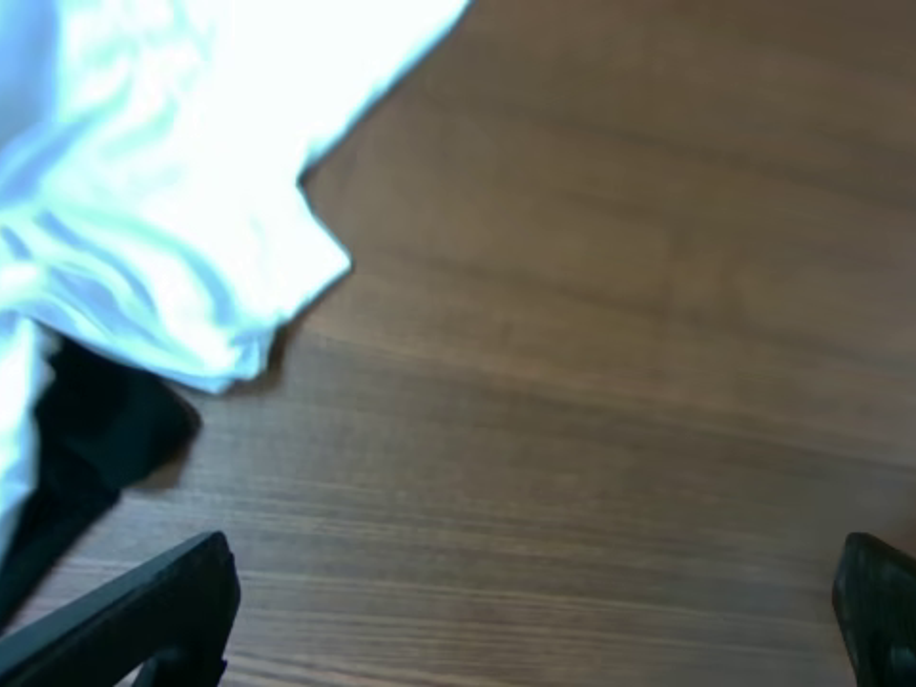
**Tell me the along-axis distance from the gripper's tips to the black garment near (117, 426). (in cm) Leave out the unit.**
12.6

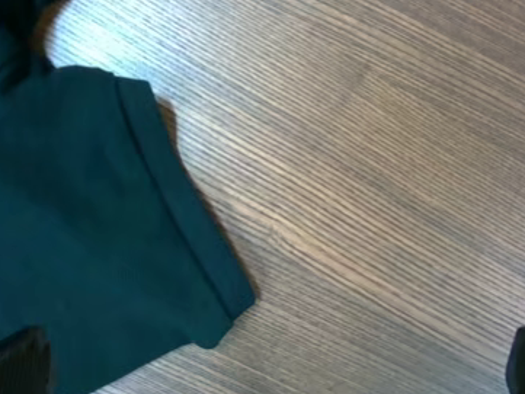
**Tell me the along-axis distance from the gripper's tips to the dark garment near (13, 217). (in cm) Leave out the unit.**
10.9

